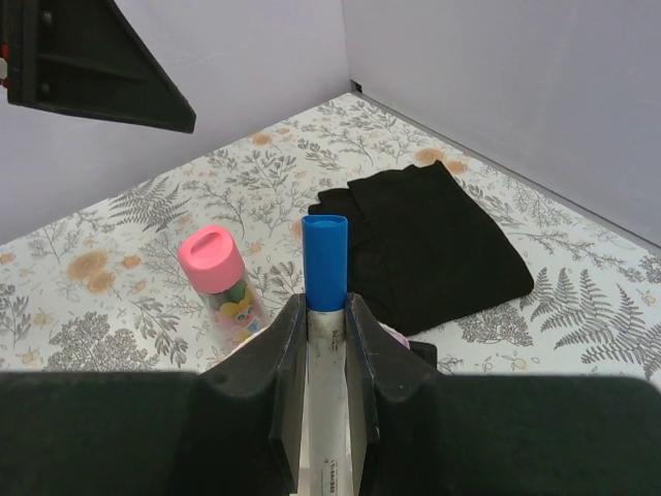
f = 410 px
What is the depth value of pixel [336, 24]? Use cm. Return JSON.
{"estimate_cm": 67.1}
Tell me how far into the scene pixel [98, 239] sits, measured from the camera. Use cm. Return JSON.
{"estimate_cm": 50.5}
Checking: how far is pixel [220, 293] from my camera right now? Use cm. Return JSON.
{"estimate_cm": 30.3}
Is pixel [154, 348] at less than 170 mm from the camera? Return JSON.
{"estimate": false}
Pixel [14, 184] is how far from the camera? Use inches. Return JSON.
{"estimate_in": 20.9}
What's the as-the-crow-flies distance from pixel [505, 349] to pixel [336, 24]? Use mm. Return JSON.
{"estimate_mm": 583}
